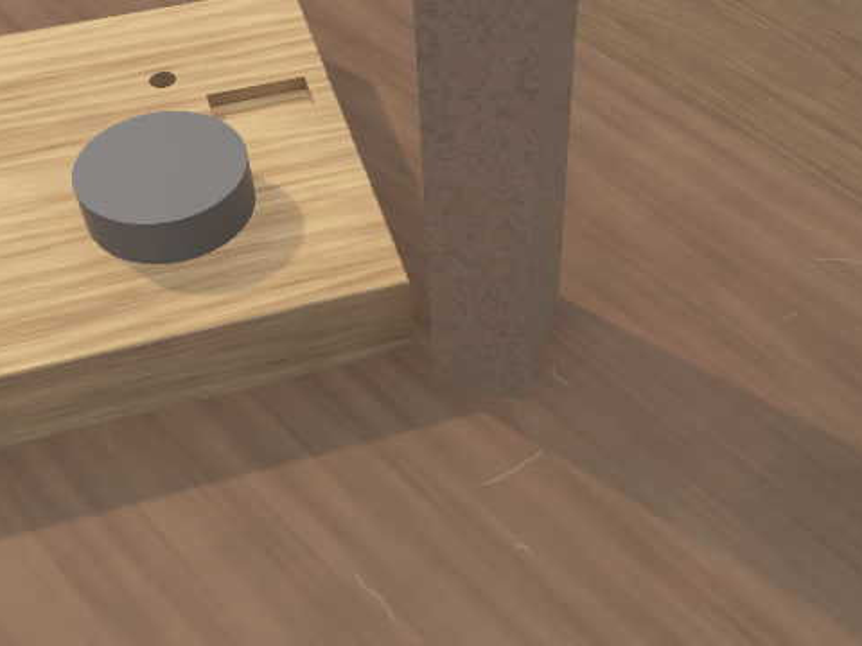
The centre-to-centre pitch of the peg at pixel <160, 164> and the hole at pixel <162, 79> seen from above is 2 inches.
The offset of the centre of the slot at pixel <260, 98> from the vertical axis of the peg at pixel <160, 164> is 2 inches.
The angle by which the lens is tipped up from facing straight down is 42 deg.
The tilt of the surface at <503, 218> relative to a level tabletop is 90 deg.
